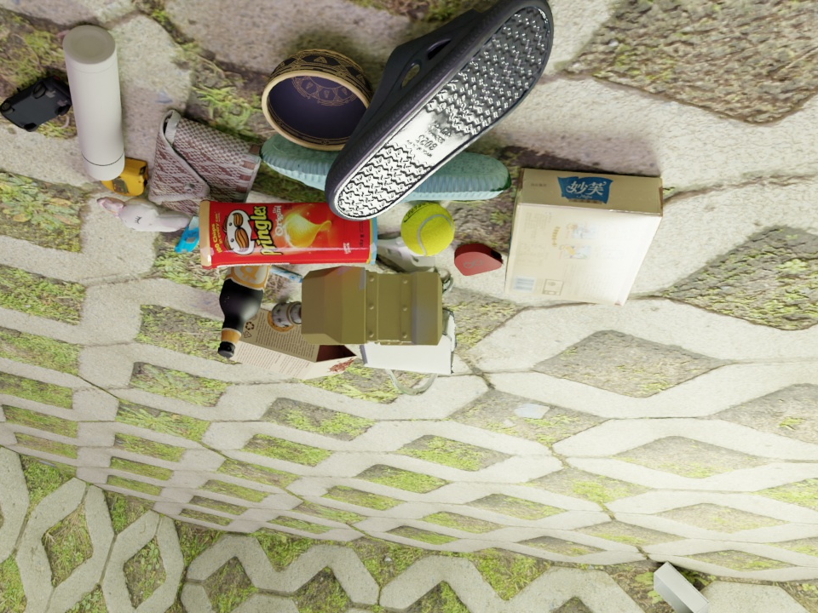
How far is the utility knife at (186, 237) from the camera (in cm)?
110.6
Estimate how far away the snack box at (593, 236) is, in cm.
93.1
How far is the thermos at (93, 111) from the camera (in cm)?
89.3
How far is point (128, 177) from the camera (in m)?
1.013
